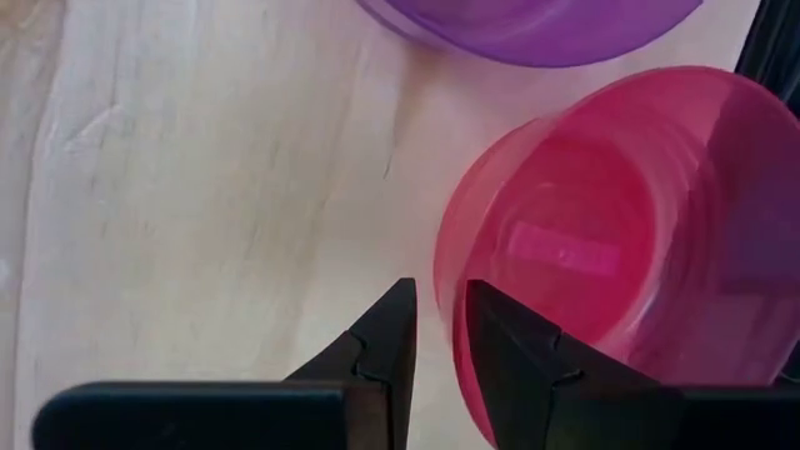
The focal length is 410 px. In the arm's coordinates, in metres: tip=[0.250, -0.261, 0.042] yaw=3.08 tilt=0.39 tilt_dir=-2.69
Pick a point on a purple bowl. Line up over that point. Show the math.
Purple bowl: pixel (538, 33)
Going straight down, the gripper lands at: (392, 264)
Offset right in the picture ~ 0.040 m
Offset up in the picture ~ 0.076 m
Picture right, in the arm's axes = (cos(yaw), sin(yaw)) = (cos(3.08), sin(3.08)) = (-0.998, 0.062)
Picture up, in the arm's axes = (-sin(yaw), cos(yaw)) = (-0.062, -0.998)
Move = offset right * picture right + offset up * picture up = 0.040 * (-0.998, 0.062) + 0.076 * (-0.062, -0.998) = (-0.045, -0.073) m
New position = tip + move = (0.250, -0.261) + (-0.045, -0.073) = (0.205, -0.334) m
Length of the move = sqrt((-0.045)**2 + (-0.073)**2) = 0.086 m
Already lined up (within 0.02 m)? 0.086 >= 0.02, so no
